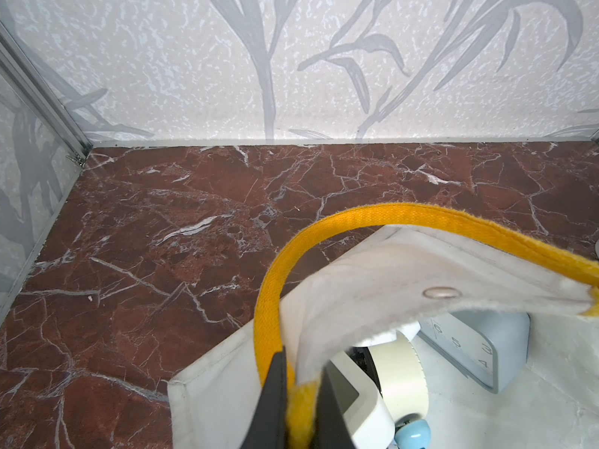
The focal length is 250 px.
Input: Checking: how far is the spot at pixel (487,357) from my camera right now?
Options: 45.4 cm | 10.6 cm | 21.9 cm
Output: 21.9 cm
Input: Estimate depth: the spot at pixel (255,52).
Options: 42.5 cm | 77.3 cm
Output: 42.5 cm
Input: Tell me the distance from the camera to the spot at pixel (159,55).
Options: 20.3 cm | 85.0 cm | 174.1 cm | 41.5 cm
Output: 41.5 cm
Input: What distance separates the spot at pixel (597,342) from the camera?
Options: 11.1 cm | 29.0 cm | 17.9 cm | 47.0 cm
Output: 17.9 cm
